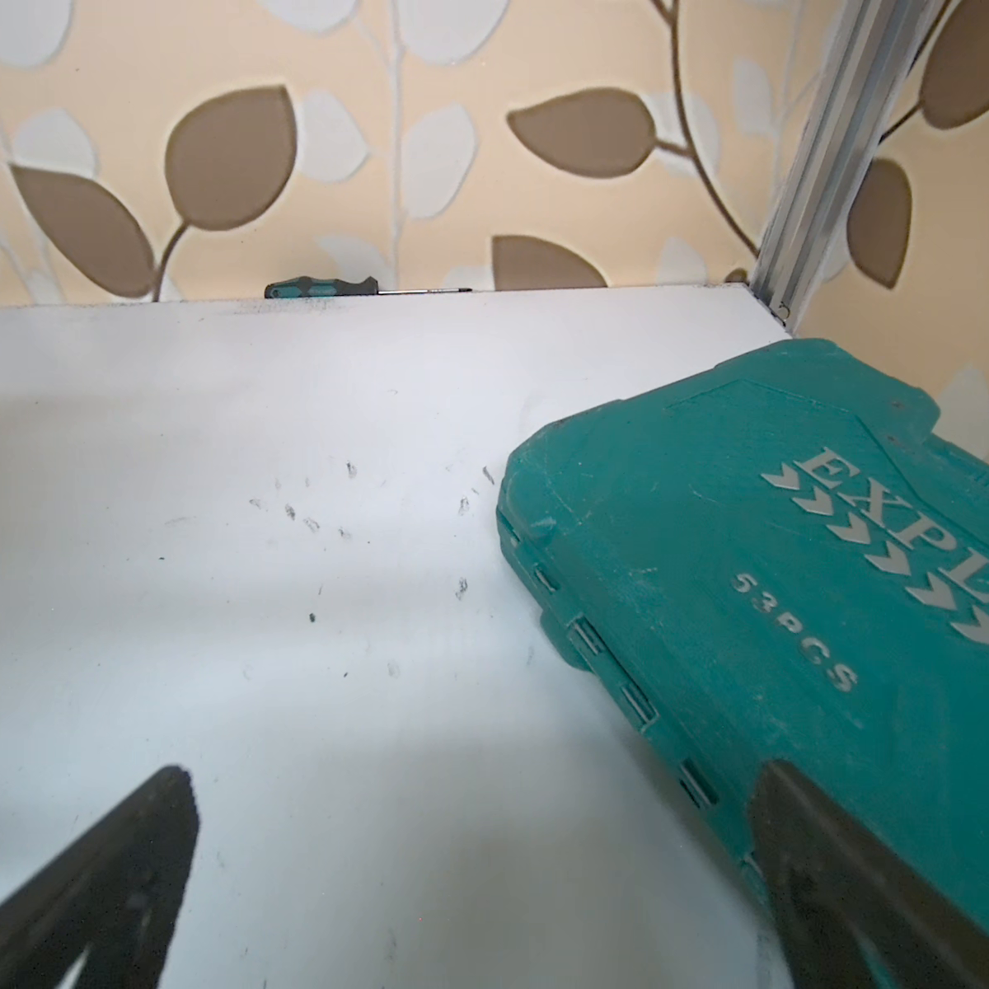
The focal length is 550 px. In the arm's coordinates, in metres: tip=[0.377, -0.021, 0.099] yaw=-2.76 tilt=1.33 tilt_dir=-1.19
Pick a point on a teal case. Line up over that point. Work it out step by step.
Teal case: pixel (821, 599)
Spot straight below the gripper: (467, 948)
Gap right in the picture ≈ 0.107 m
Gap up in the picture ≈ 0.069 m
Picture right, in the arm's axes = (cos(yaw), sin(yaw)) = (cos(-2.76), sin(-2.76)) = (-0.928, -0.372)
Picture up, in the arm's axes = (-sin(yaw), cos(yaw)) = (0.372, -0.928)
Move = gap right · picture right + gap up · picture up = 0.107 · (-0.928, -0.372) + 0.069 · (0.372, -0.928) = (-0.074, -0.104) m
New position = tip + move = (0.377, -0.021) + (-0.074, -0.104) = (0.303, -0.125) m
Length of the move = √((-0.074)² + (-0.104)²) = 0.128 m
Lined up before moving (within 0.02 m)? 0.128 ≥ 0.02, so no
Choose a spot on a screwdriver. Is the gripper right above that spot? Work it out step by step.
Screwdriver: pixel (304, 286)
Spot straight below the gripper: (467, 948)
Gap right in the picture ≈ -0.130 m
Gap up in the picture ≈ 0.387 m
Picture right, in the arm's axes = (cos(yaw), sin(yaw)) = (cos(-2.76), sin(-2.76)) = (-0.928, -0.372)
Picture up, in the arm's axes = (-sin(yaw), cos(yaw)) = (0.372, -0.928)
Move = gap right · picture right + gap up · picture up = -0.130 · (-0.928, -0.372) + 0.387 · (0.372, -0.928) = (0.265, -0.311) m
New position = tip + move = (0.377, -0.021) + (0.265, -0.311) = (0.642, -0.332) m
Length of the move = √(0.265² + (-0.311)²) = 0.409 m
Lined up (within 0.02 m)? 0.409 ≥ 0.02, so no
